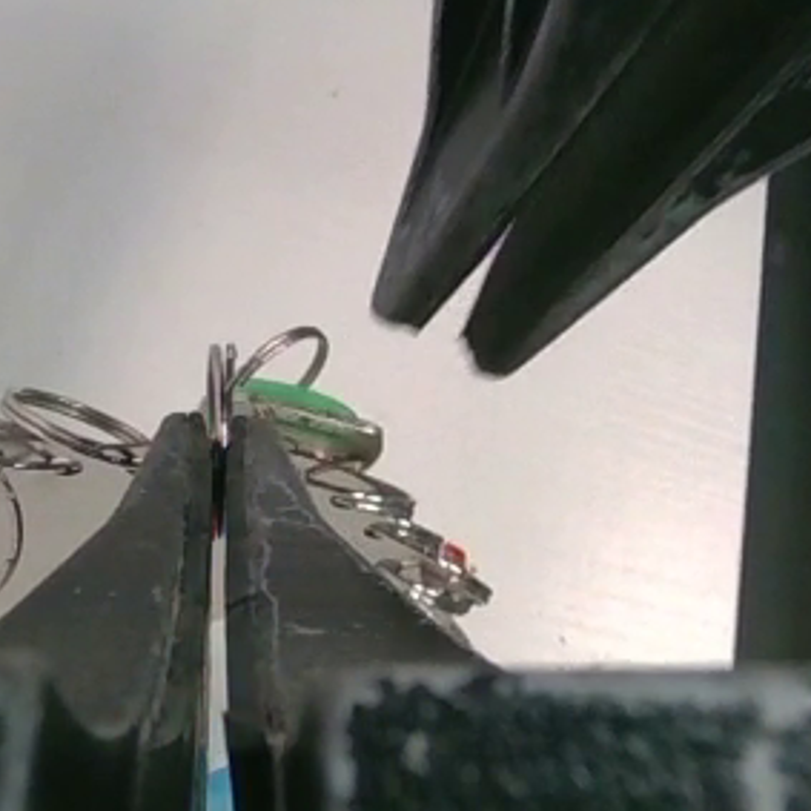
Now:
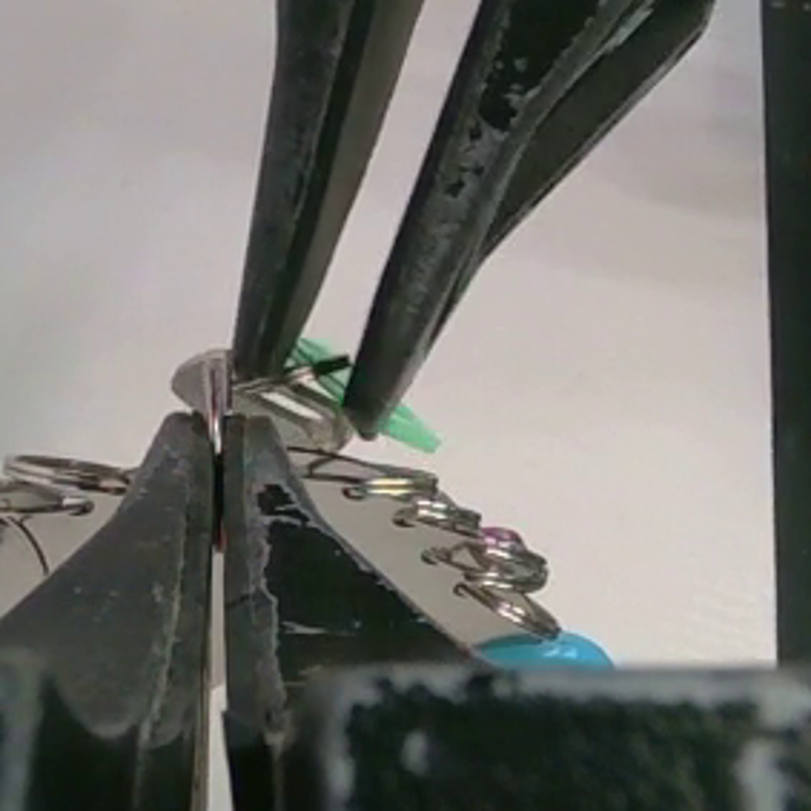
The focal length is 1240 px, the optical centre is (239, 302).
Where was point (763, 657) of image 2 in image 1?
[733, 476]
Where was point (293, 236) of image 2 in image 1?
moved
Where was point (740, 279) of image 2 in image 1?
hidden
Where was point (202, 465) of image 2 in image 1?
on the gripper
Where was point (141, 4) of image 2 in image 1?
out of view
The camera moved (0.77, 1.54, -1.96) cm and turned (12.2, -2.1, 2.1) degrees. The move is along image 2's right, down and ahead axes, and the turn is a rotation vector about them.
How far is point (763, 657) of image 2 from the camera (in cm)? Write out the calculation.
In image 1: (733, 476)
Lens distortion: small
Corrected for the turn = (733, 476) rotated by (-12.2, 2.1, -2.1) degrees = (827, 742)
Shift in y = 742 - 657 = 85 px
Pixels from centre = 742 - 302 = 440 px
Depth = (focal length * move down - pixels from centre * move ahead) / shift = (1240 * 1.54 - 440 * (-1.96)) / 85 = (1909.6 - (-862.4)) / 85 = 2772 / 85 = 32.6 cm
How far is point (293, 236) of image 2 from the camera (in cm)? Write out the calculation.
In image 1: it moved, so can't triangulate
Depth by eye: about 14.1 cm
